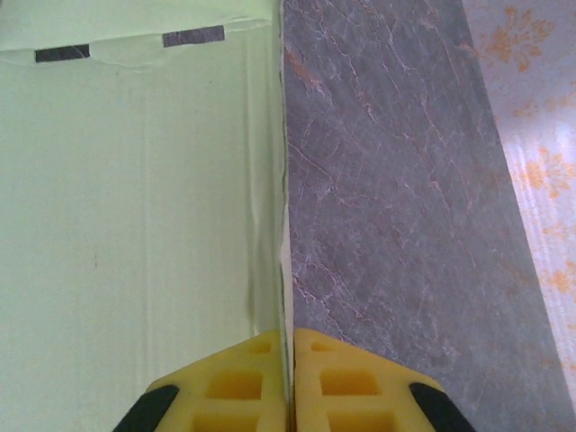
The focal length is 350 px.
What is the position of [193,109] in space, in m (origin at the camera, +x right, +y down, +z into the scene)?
(-0.044, -0.046, 0.155)

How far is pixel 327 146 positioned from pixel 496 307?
0.271 metres

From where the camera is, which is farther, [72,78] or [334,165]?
[334,165]

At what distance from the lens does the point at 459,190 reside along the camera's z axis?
0.318 metres

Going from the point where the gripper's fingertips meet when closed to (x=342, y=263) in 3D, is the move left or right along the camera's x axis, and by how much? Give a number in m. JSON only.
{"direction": "right", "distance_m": 0.031}

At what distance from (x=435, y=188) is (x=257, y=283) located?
192 millimetres

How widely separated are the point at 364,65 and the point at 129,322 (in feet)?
0.698

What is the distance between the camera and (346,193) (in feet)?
0.733

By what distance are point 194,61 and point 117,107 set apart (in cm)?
4.2

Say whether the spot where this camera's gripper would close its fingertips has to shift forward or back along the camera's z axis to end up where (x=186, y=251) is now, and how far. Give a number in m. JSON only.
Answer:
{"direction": "forward", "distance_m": 0.055}

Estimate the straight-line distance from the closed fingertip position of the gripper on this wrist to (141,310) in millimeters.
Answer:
74

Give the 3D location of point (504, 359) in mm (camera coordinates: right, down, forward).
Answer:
(220, 152, 361)

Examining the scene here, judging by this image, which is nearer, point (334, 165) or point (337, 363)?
point (337, 363)

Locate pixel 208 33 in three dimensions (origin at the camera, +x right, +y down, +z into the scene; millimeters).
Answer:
(-39, -84, 163)

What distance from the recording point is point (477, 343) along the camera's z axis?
325mm

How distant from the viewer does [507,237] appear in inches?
15.00

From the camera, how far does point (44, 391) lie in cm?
11.8

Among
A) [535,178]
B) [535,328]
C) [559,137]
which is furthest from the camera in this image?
[535,328]

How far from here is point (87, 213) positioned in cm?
13.0

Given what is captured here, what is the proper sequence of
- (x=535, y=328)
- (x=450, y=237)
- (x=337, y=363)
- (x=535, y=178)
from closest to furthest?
(x=337, y=363) < (x=450, y=237) < (x=535, y=178) < (x=535, y=328)

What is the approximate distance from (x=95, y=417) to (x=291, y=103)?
169 mm

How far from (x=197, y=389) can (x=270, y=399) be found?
14 mm

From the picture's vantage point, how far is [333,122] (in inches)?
8.62

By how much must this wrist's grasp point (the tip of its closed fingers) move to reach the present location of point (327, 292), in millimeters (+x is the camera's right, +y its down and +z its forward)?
(21, 12, 115)

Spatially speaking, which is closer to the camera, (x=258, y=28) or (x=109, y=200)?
(x=109, y=200)

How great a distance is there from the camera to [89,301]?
0.128 metres

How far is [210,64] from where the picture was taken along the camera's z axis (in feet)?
0.533
